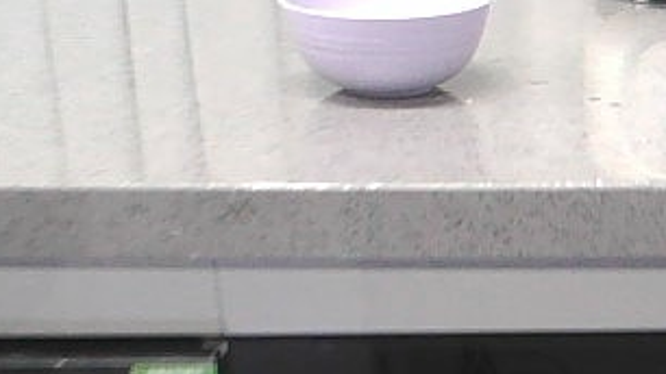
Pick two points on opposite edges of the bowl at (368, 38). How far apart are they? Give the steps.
Actual size ≈ 11.4 cm
Opposite edges: (294, 38), (479, 38)
Size in the image = 479 − 294 = 185 px
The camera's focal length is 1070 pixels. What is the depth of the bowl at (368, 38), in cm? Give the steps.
Depth = focal length × actual size / size in the image = 1070 × 11.4 / 185 = 65.9 cm
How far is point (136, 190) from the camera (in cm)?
54.3
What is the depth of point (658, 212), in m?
0.553
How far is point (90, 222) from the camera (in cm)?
55.2
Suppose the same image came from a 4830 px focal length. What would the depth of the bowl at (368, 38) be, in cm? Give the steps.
Depth = focal length × actual size / size in the image = 4830 × 11.4 / 185 = 297.6 cm
